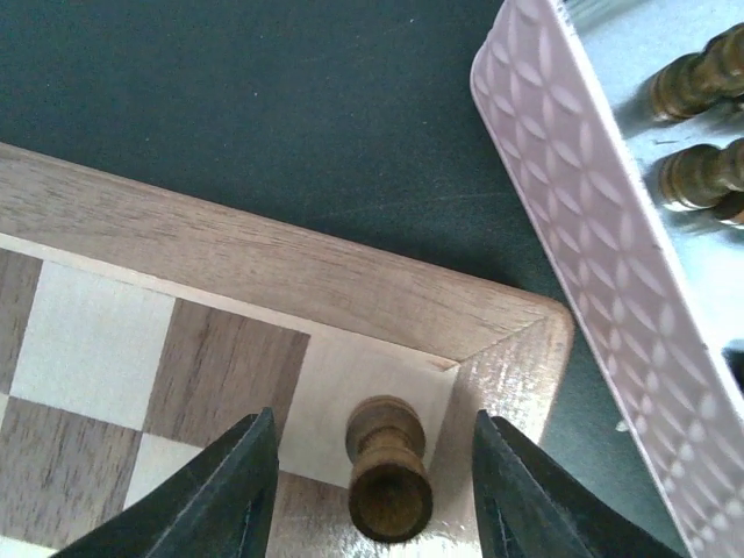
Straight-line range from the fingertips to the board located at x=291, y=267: 40 mm.
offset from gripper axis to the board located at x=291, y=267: Left 18 mm and up 32 mm.
